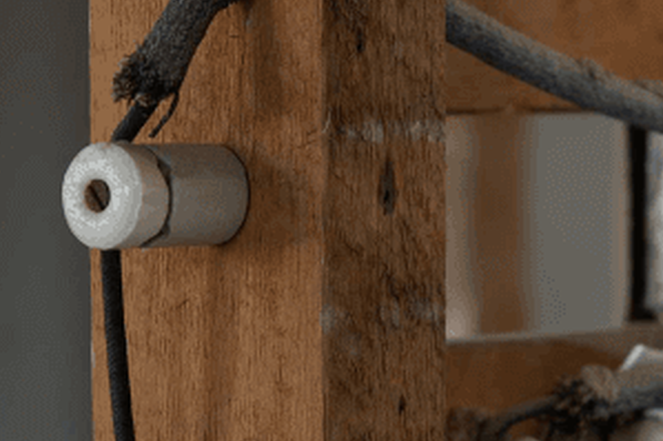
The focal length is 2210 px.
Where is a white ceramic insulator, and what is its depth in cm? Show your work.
Pixel: (156, 196)
Endpoints: (63, 198), (247, 193)
Size in the image = sqrt((247 - 63)^2 + (198 - 193)^2) = 184 px
Real size: about 5.0 cm
Depth = focal length * real size / size in the image = 2210 * 5.0 / 184 = 60.1 cm
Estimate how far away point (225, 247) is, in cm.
62.6
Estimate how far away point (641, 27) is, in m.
0.877
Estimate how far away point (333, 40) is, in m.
0.604
